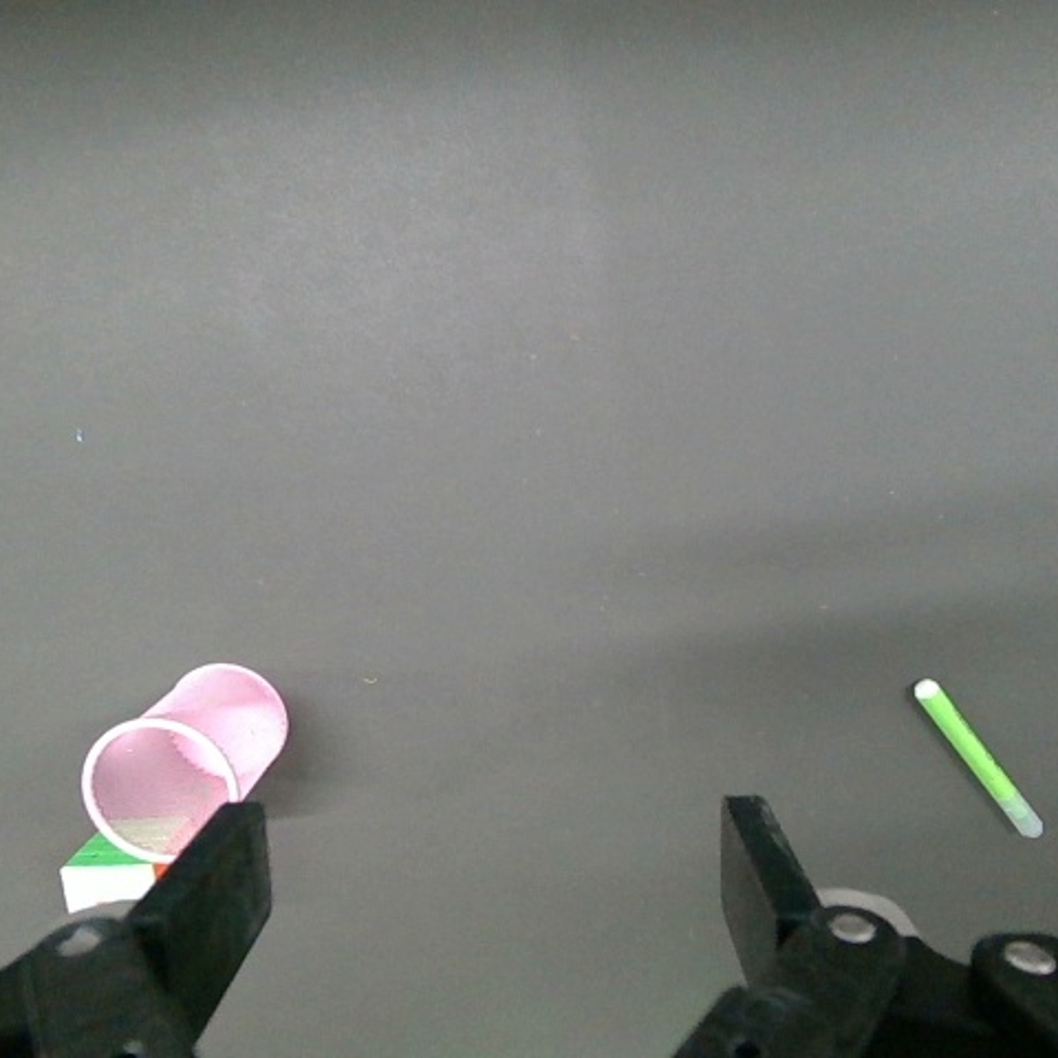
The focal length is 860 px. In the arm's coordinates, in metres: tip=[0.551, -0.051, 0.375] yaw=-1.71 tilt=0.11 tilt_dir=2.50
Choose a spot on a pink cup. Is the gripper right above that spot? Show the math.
Pink cup: at (170, 781)
Spot straight below the gripper: (565, 529)
Offset right in the picture: about -0.248 m
Offset up in the picture: about -0.152 m
Picture right, in the arm's axes = (cos(yaw), sin(yaw)) = (cos(-1.71), sin(-1.71)) = (-0.139, -0.990)
Picture up, in the arm's axes = (-sin(yaw), cos(yaw)) = (0.990, -0.139)
Move = offset right * picture right + offset up * picture up = -0.248 * (-0.139, -0.990) + (-0.152) * (0.990, -0.139) = (-0.116, 0.267) m
Goal = tip + move = (0.551, -0.051) + (-0.116, 0.267) = (0.435, 0.216) m
Distance to move = sqrt((-0.116)^2 + 0.267^2) = 0.291 m
Lined up (within 0.02 m)? 0.291 >= 0.02, so no
